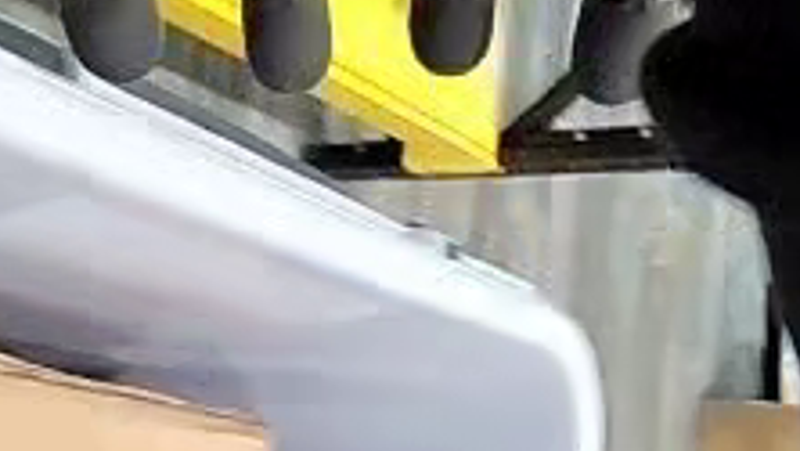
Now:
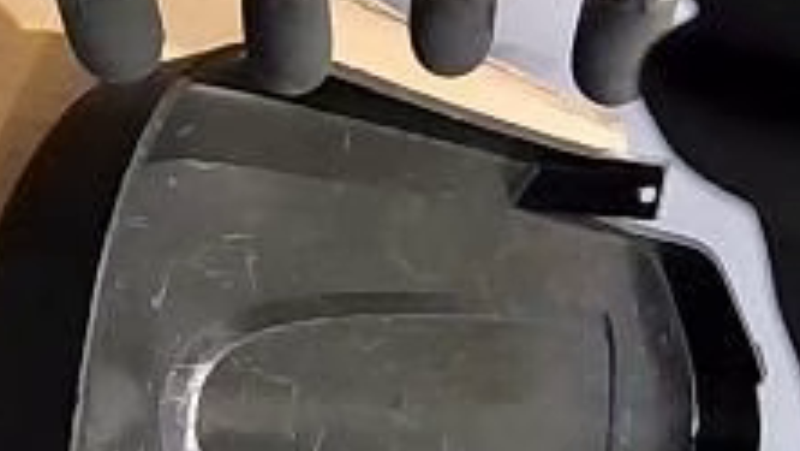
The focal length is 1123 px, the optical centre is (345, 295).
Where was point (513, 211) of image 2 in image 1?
out of view
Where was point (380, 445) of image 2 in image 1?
out of view
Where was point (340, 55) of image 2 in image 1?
out of view
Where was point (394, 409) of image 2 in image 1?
out of view
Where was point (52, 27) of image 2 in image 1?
out of view
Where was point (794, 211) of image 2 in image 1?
on the gripper
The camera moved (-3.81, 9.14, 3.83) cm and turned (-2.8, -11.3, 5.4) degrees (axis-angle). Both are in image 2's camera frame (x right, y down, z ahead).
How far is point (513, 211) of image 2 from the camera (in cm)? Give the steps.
Same point in image 1: out of view, so can't triangulate
Depth ≈ 33.4 cm
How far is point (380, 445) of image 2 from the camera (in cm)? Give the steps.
Same point in image 1: out of view, so can't triangulate
Depth ≈ 29.3 cm
